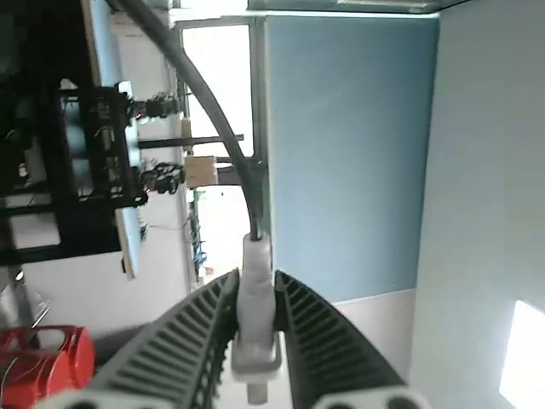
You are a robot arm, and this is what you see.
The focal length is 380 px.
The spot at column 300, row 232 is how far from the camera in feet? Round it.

About 5ft.

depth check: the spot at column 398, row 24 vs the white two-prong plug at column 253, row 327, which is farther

The spot at column 398, row 24.

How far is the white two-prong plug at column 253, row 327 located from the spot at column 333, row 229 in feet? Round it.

About 5ft.

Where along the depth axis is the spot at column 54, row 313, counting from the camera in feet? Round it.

About 6ft.

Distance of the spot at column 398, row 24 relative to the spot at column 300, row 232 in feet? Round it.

About 3ft.

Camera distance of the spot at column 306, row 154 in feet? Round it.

About 5ft.

